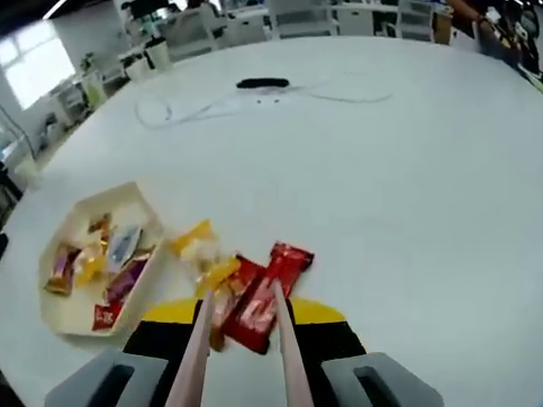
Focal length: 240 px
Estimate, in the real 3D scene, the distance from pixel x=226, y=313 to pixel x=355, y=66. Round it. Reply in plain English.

The distance is about 57 centimetres.

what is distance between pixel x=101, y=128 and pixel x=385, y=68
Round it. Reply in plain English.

About 78 centimetres, straight-line.

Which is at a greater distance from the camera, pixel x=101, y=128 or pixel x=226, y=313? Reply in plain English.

Pixel x=101, y=128, I'd say.

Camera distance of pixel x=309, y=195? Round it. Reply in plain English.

I'd say 25 centimetres.

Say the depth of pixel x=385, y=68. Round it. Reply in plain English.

The depth is 47 centimetres.

